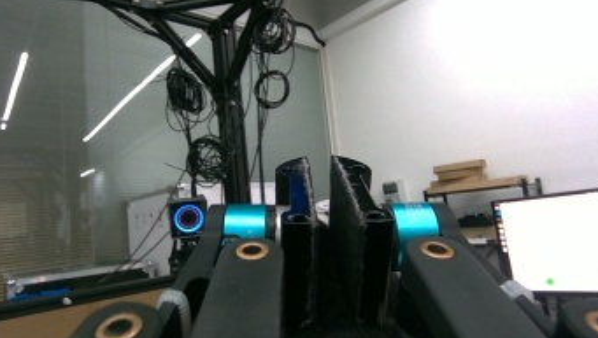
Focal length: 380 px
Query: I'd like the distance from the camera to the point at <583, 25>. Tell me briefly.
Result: About 8.3 feet from the camera.
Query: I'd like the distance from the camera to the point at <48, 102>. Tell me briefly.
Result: About 8.1 feet from the camera.
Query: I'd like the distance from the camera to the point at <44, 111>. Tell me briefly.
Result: About 8.0 feet from the camera.
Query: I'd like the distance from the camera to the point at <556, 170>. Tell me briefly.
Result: About 8.6 feet from the camera.
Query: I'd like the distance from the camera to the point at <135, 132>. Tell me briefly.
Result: About 9.2 feet from the camera.
